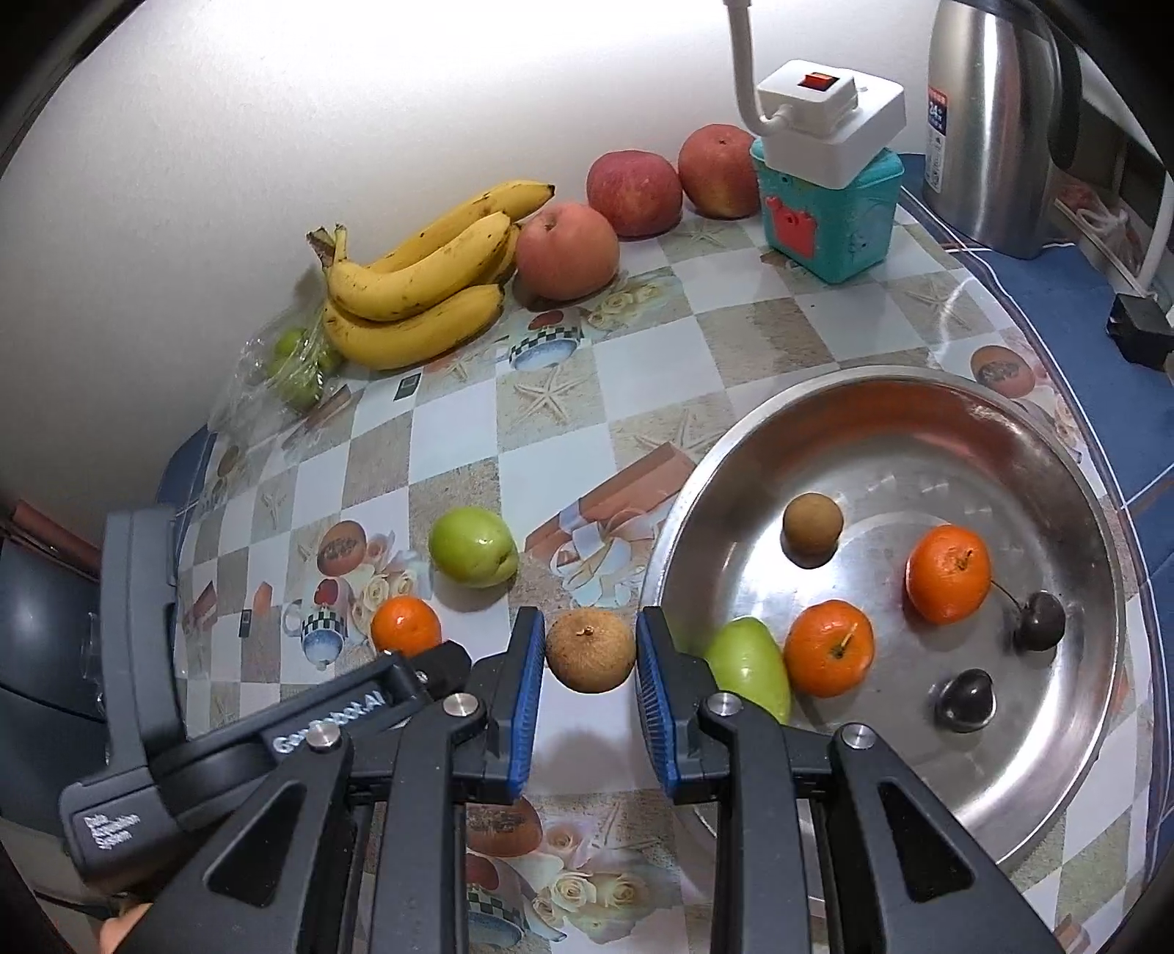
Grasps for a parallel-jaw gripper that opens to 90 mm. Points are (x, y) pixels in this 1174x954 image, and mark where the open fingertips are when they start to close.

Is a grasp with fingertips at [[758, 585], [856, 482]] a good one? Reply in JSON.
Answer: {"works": true}

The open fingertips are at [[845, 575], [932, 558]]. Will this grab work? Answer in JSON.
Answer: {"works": false, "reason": "misses"}

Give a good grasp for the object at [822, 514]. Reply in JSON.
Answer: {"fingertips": [[761, 510], [857, 552]]}

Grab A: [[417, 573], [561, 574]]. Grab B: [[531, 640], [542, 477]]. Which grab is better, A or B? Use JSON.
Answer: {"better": "A", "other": "slips"}

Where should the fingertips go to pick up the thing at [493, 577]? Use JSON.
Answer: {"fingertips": [[457, 605], [515, 503]]}

